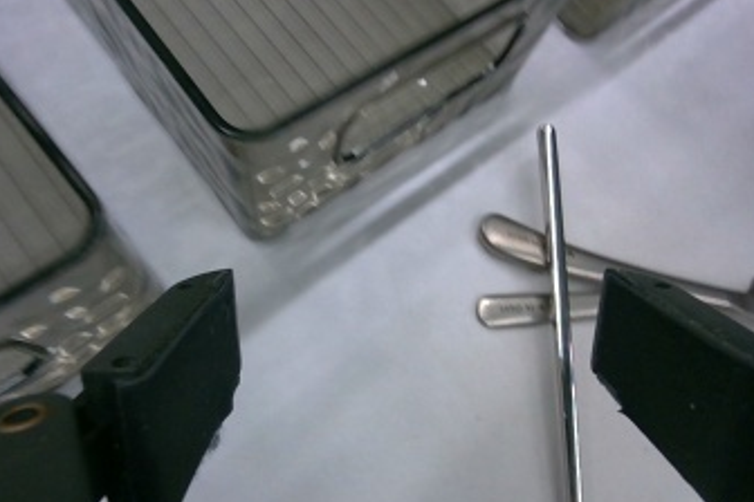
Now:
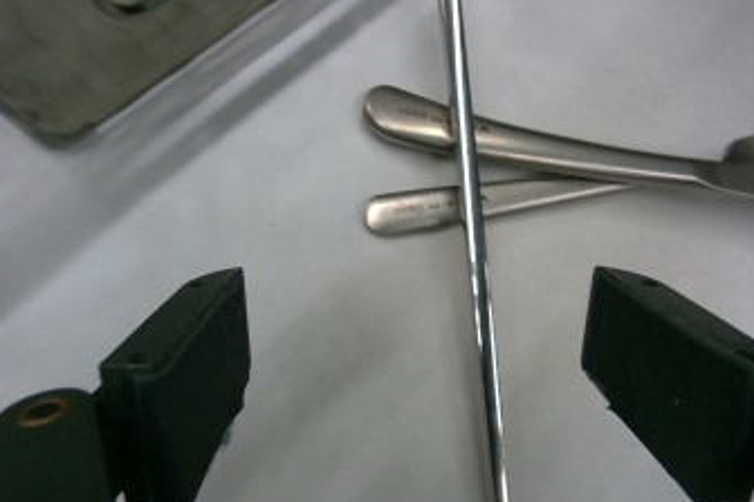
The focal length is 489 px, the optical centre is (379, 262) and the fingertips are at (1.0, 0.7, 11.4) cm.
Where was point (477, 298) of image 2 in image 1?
[562, 381]
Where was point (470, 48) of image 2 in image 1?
[562, 187]
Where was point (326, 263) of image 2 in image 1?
[447, 344]
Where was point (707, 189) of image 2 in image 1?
[739, 313]
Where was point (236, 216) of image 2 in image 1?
[382, 302]
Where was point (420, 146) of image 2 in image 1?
[520, 261]
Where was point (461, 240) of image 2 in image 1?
[550, 336]
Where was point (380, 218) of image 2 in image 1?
[489, 312]
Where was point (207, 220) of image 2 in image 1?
[361, 303]
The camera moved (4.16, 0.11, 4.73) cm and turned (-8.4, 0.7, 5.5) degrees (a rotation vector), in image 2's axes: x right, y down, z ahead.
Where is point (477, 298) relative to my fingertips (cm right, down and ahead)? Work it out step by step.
Match in image 1: (562, 381)
Lens distortion: small
With the camera's turn undone = (562, 381) rotated by (8.4, -0.7, -5.5) degrees = (558, 290)
Disparity in x = 558 - 477 = 81 px
Pixels from centre = 558 - 379 = 179 px
Depth = (focal length * move right - pixels from centre * move ahead) / disparity = (489 * 4.16 - 179 * 4.73) / 81 = (2034.24 - 846.67) / 81 = 1187.57 / 81 = 14.7 cm
Right of the camera = (x - centre x) * depth / focal length = (477 - 379) * 14.7 / 489 = 2.9 cm
Down from the camera = (y - centre y) * depth / focal length = (298 - 262) * 14.7 / 489 = 1.1 cm
Offset = (right, down, depth) - fingertips = (2.9, 1.1, 14.7) - (1.0, 0.7, 11.4) = (1.9, 0.4, 3.3) cm
Between the fingers? no
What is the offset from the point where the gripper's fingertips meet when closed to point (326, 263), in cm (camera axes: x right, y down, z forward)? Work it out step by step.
Match in image 1: (447, 344)
Lens distortion: small
With the camera's turn undone = (447, 344) rotated by (8.4, -0.7, -5.5) degrees = (444, 265)
Disparity in x = 444 - 326 = 118 px
Pixels from centre = 444 - 379 = 65 px
Depth = (focal length * move right - pixels from centre * move ahead) / disparity = (489 * 4.16 - 65 * 4.73) / 118 = (2034.24 - 307.45) / 118 = 1726.79 / 118 = 14.6 cm
Right of the camera = (x - centre x) * depth / focal length = (326 - 379) * 14.6 / 489 = -1.6 cm
Down from the camera = (y - centre y) * depth / focal length = (263 - 262) * 14.6 / 489 = 0.0 cm
Offset = (right, down, depth) - fingertips = (-1.6, 0.0, 14.6) - (1.0, 0.7, 11.4) = (-2.6, -0.7, 3.2) cm
Between the fingers? no
